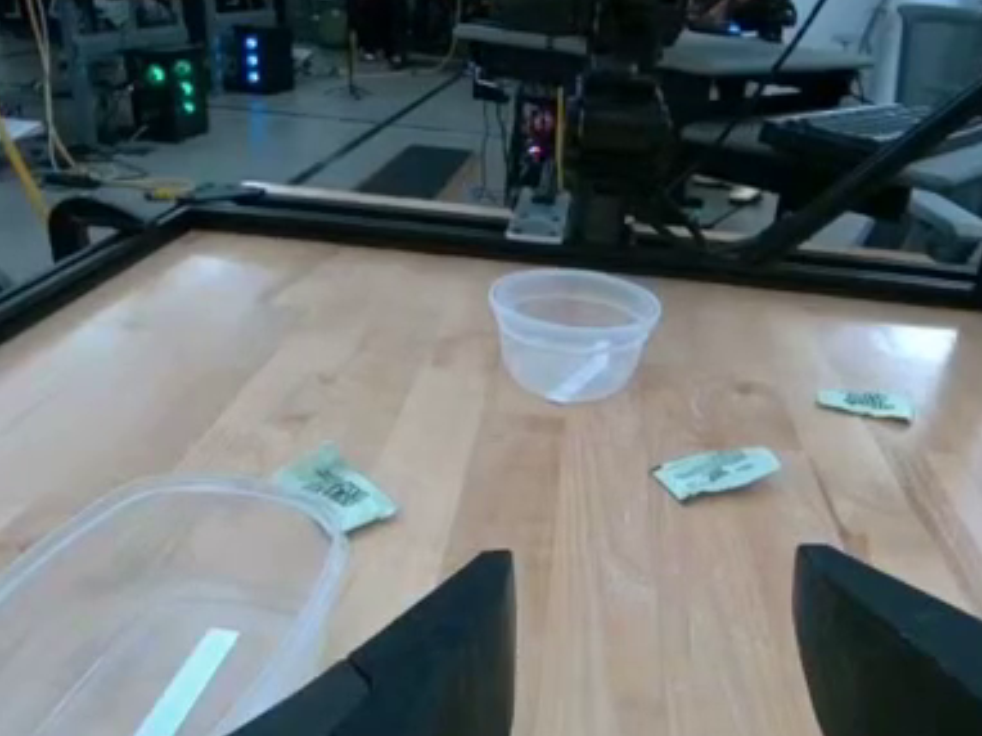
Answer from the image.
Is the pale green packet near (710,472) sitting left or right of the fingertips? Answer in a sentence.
To grasp the pale green packet near (710,472), the jaws have to slide right.
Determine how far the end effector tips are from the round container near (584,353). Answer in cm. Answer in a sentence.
Measured at the fingertips, my distance to the round container near (584,353) is 39.7 centimetres.
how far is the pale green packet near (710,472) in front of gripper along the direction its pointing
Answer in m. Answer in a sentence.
Projected onto the approach axis, the distance from the fingertips to the pale green packet near (710,472) comes to 0.320 metres.
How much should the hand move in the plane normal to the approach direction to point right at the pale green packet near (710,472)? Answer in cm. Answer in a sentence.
To line the gripper up with the pale green packet near (710,472) in its own frame, it should move 6.3 centimetres right and 12.1 centimetres down.
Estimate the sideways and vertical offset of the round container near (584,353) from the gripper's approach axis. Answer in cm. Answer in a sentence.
The alignment correction needed for the round container near (584,353) in the gripper's own frame is 0.4 centimetres left and 7.4 centimetres down.
